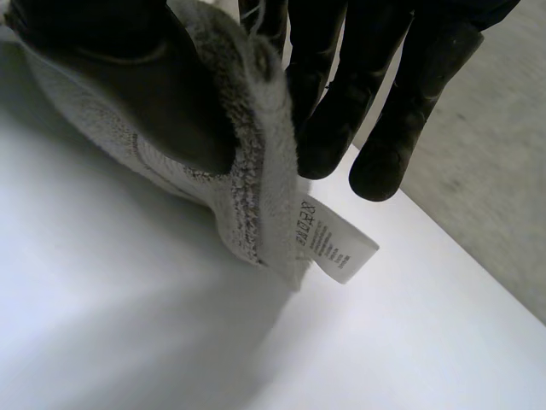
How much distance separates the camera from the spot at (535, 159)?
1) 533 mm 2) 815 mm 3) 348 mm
1) 533 mm
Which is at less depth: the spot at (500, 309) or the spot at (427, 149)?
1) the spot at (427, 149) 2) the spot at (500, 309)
2) the spot at (500, 309)
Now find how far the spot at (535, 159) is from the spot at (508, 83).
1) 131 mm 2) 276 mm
1) 131 mm
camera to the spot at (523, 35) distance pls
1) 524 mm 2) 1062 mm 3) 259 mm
1) 524 mm
